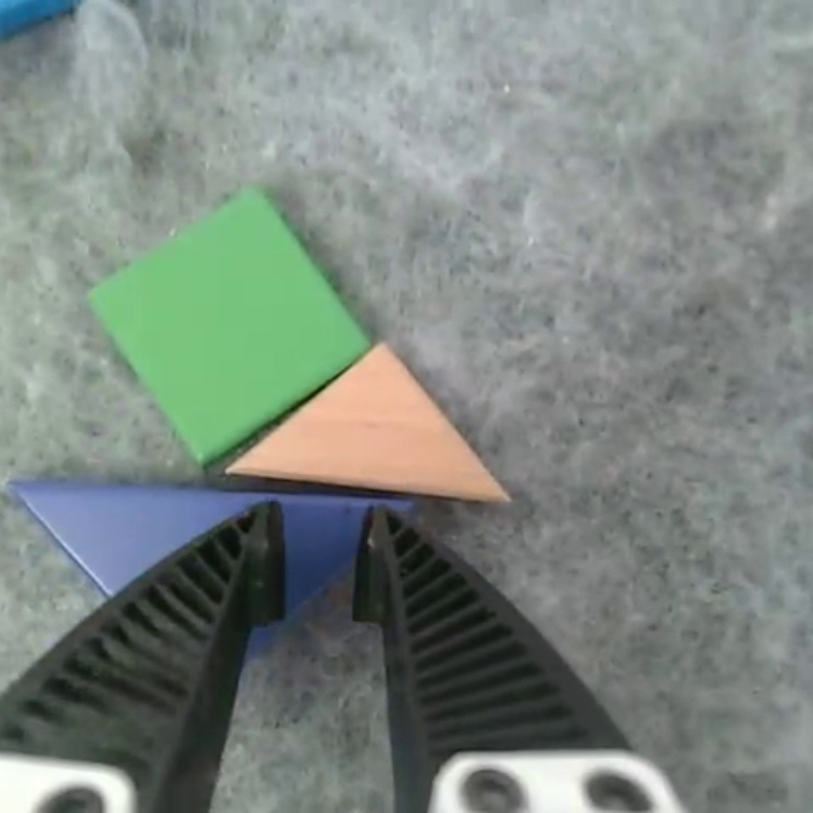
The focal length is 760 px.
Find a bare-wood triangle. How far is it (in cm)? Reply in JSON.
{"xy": [368, 437], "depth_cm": 13.0}
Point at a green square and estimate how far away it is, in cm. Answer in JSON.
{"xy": [231, 320], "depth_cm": 13.1}
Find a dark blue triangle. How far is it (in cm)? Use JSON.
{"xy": [148, 530], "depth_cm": 12.7}
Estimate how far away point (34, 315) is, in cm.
13.8
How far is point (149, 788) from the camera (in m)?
0.073
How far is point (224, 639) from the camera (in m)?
0.101
